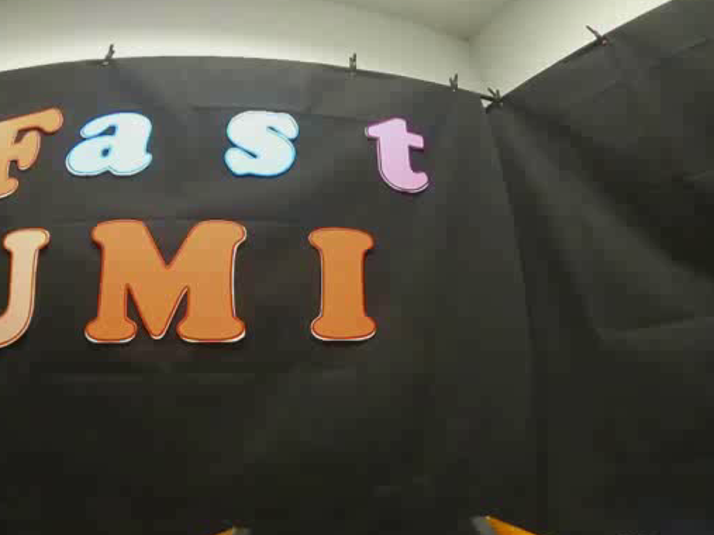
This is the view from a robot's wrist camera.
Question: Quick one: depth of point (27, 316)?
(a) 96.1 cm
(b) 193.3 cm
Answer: (a) 96.1 cm

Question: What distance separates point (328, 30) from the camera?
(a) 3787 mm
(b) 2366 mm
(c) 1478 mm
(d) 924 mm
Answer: (b) 2366 mm

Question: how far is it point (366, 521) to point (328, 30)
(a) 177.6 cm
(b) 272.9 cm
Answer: (b) 272.9 cm

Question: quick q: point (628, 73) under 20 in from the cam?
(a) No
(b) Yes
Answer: (a) No

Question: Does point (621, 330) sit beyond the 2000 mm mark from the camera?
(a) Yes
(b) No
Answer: (b) No

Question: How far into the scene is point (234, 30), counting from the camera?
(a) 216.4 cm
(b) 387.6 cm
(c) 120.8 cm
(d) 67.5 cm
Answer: (a) 216.4 cm

